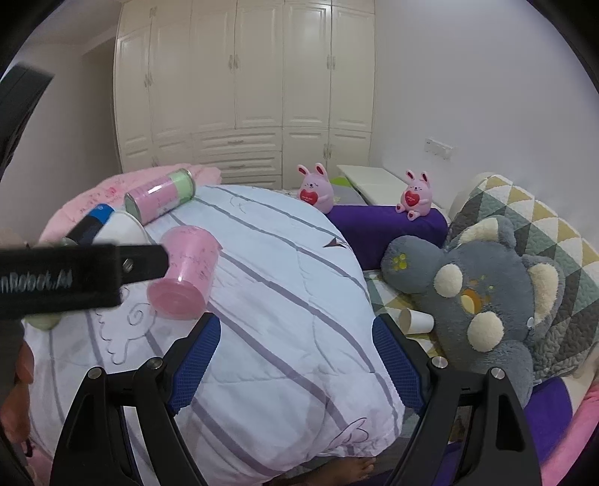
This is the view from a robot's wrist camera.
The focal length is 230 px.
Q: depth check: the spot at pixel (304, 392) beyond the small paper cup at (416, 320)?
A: nope
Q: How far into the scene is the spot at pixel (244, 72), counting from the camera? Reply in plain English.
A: 137.9 cm, roughly.
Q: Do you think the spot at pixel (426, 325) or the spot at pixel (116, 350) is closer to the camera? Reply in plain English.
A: The nearer one is the spot at pixel (116, 350).
